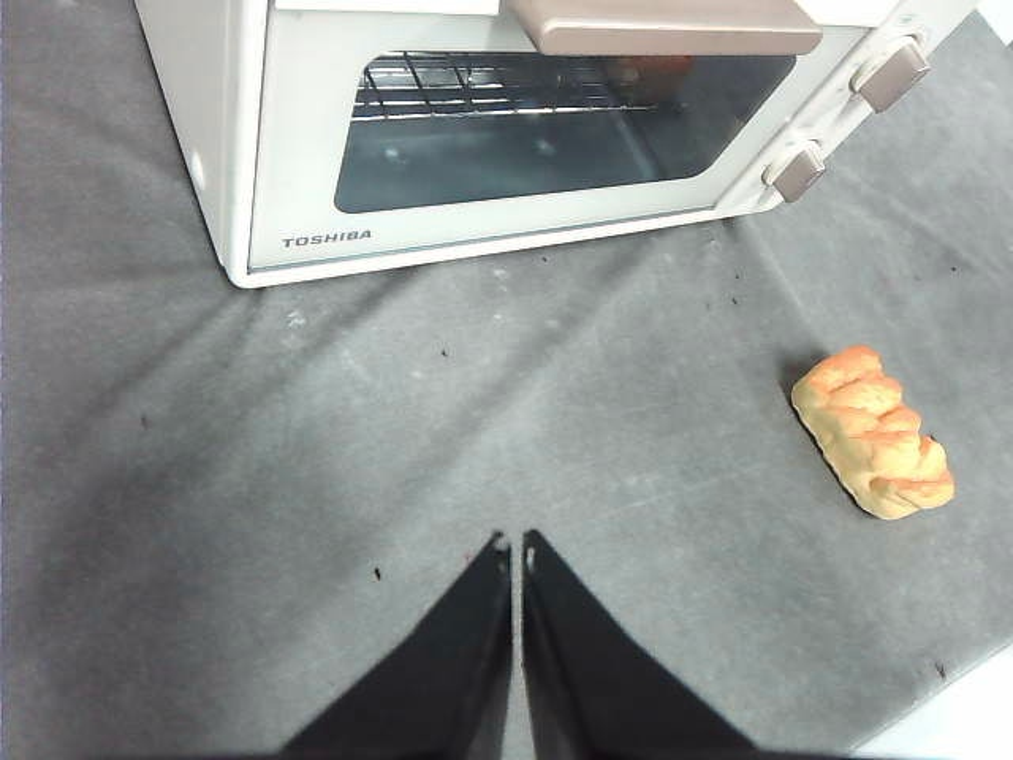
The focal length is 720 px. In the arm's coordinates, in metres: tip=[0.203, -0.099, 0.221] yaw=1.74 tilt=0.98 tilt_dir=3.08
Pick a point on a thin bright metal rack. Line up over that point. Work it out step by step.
Thin bright metal rack: pixel (499, 87)
Going straight down, the gripper lands at: (365, 707)
Offset right in the image ≈ 0.040 m
Offset up in the image ≈ 0.360 m
Image right, in the arm's axes = (cos(yaw), sin(yaw)) = (cos(1.74), sin(1.74)) = (-0.168, 0.986)
Image up, in the arm's axes = (-sin(yaw), cos(yaw)) = (-0.986, -0.168)
Move = offset right × image right + offset up × image up = 0.040 × (-0.168, 0.986) + 0.360 × (-0.986, -0.168) = (-0.362, -0.021) m
Target = tip + move = (0.203, -0.099) + (-0.362, -0.021) = (-0.159, -0.120) m
Length of the move = √((-0.362)² + (-0.021)²) = 0.363 m
Lined up before the move (within 0.02 m)? 0.363 ≥ 0.02, so no
